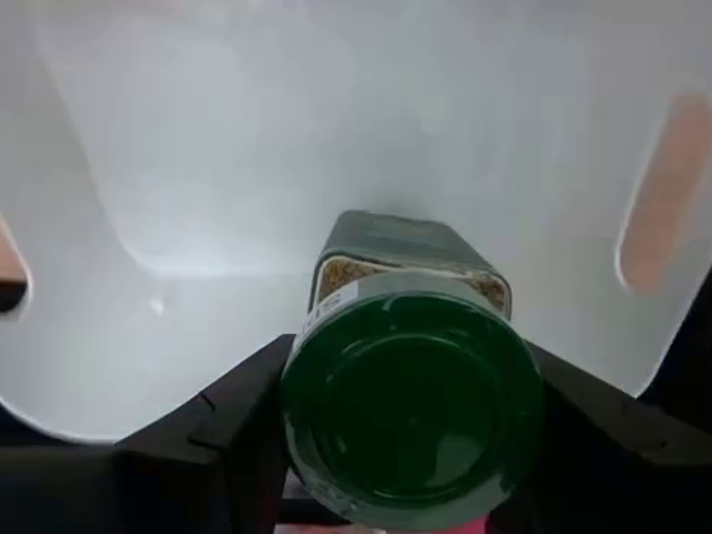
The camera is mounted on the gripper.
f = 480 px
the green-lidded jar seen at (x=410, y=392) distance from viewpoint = 7 cm
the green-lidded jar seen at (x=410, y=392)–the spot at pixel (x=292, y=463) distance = 2 cm
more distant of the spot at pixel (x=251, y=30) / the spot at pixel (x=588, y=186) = the spot at pixel (x=588, y=186)
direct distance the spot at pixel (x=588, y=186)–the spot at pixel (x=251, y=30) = 14 cm
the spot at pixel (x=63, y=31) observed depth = 16 cm
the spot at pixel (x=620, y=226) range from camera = 20 cm
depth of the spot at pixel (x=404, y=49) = 16 cm
